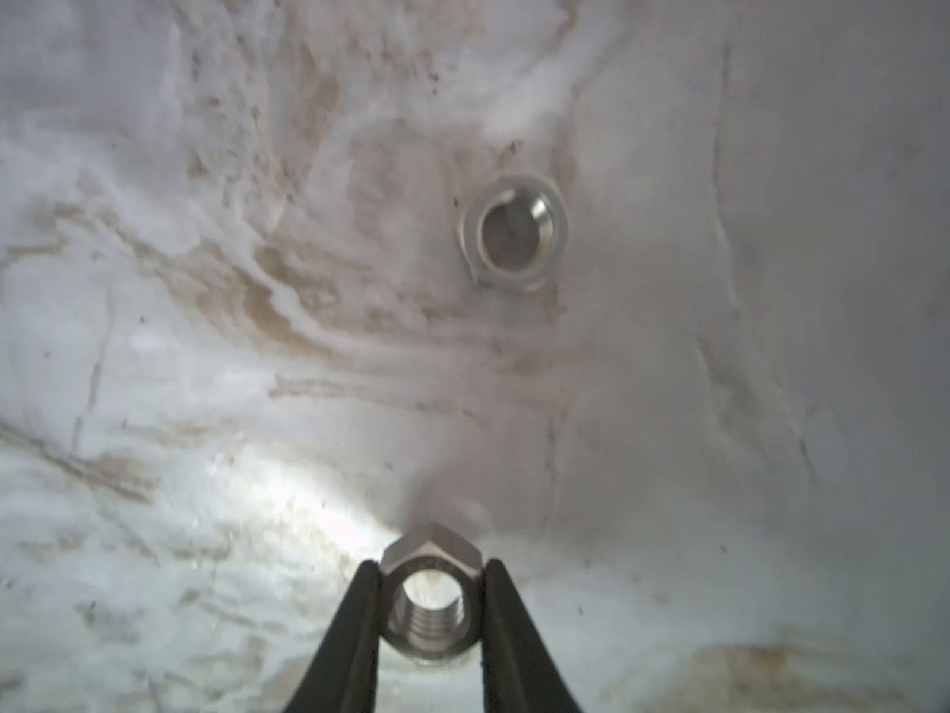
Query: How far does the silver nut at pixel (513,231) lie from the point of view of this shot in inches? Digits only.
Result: 3.7
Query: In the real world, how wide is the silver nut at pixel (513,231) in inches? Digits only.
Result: 1.0
